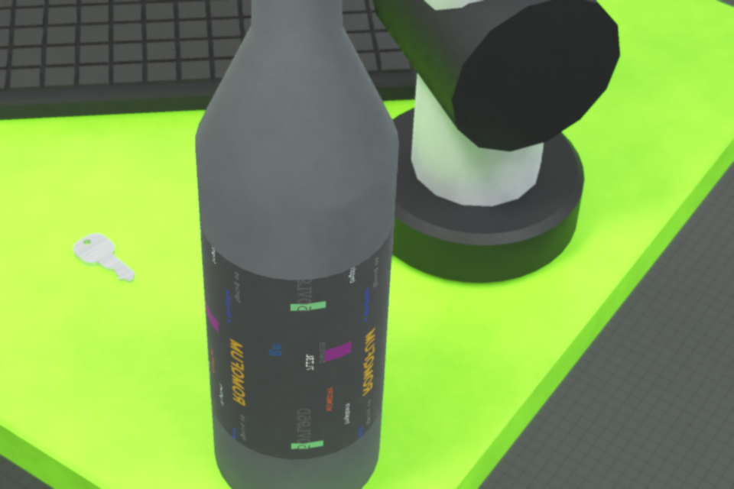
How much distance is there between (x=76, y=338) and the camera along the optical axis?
0.742 meters

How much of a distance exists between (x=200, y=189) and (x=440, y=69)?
0.538ft

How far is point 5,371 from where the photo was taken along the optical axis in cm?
72.6

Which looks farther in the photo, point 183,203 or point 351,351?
point 183,203

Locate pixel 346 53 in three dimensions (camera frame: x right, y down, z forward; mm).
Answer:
(-7, -67, 533)

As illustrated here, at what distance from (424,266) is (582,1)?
0.167 meters

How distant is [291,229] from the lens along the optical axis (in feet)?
1.801

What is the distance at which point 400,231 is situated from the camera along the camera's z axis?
2.519 feet

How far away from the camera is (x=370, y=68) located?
87.1 centimetres

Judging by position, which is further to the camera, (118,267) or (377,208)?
(118,267)

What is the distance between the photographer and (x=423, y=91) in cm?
74.1

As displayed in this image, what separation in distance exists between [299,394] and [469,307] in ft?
0.564

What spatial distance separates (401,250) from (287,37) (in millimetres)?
274

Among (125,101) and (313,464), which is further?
(125,101)

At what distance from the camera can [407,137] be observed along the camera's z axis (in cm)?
80.2

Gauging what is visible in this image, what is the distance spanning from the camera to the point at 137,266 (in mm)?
778

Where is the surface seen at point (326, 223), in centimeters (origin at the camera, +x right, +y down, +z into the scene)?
(-1.5, -0.8, 54.9)

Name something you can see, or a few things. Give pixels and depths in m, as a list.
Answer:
- key (102, 256): 0.778 m
